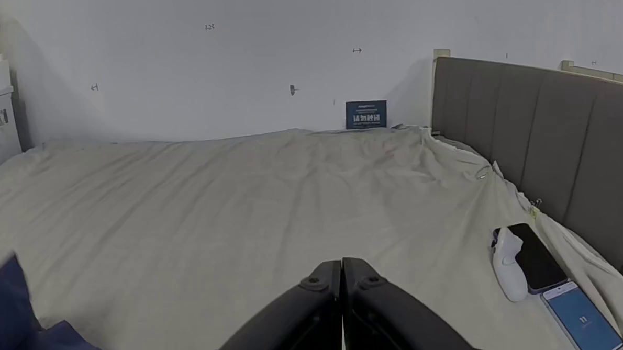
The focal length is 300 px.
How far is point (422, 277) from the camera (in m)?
0.419
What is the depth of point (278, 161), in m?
0.893
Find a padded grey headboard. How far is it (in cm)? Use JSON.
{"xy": [597, 165], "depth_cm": 38.8}
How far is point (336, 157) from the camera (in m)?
0.906
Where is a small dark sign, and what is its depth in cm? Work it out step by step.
Pixel: (363, 114)
Edge pixels: (346, 115), (386, 114)
Apparent size = sqrt((386 - 346)^2 + (115 - 114)^2) = 40 px
Physical size ≈ 17.4 cm
Depth = focal length * physical size / apparent size = 300 * 17.4 / 40 = 130.5 cm
